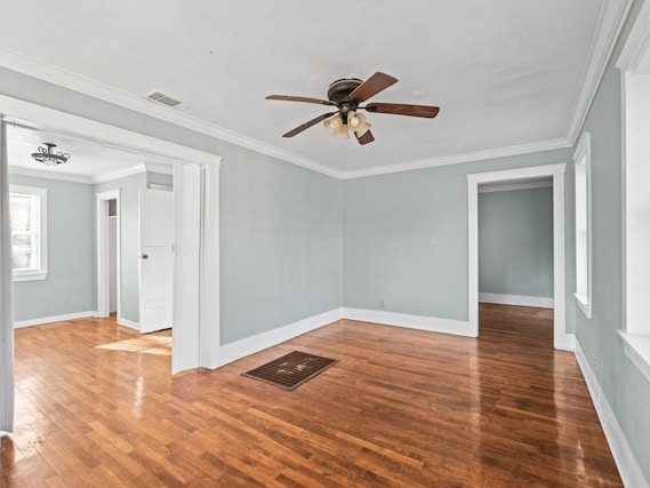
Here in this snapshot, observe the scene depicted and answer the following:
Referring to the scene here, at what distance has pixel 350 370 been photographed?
3.39m

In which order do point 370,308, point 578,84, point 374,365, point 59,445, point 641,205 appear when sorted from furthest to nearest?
point 370,308
point 374,365
point 578,84
point 59,445
point 641,205

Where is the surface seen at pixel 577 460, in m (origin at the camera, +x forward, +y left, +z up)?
(2.02, -1.50, -1.29)

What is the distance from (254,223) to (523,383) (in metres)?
3.26

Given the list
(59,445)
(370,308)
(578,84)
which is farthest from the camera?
(370,308)

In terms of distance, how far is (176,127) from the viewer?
312 centimetres

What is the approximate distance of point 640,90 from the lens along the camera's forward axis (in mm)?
1721

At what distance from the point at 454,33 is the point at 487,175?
295 centimetres

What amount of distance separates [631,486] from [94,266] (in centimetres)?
722

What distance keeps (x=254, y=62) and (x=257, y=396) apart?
2656 millimetres

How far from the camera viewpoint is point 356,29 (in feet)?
6.36

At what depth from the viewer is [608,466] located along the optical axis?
196 centimetres

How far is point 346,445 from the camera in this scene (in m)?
2.13

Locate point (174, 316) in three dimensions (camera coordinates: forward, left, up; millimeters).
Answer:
(3409, 1619, -770)

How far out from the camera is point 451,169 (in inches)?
191

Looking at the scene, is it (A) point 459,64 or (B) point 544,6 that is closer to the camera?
(B) point 544,6

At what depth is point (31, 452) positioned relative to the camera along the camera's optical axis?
2.01 meters

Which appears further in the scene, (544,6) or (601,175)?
(601,175)

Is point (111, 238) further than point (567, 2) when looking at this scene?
Yes

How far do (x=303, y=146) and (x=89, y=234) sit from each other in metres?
4.60

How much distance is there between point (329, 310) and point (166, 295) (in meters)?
2.65

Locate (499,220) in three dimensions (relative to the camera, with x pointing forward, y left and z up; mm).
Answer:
(7546, -3924, 540)

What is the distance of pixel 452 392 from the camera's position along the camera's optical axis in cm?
292
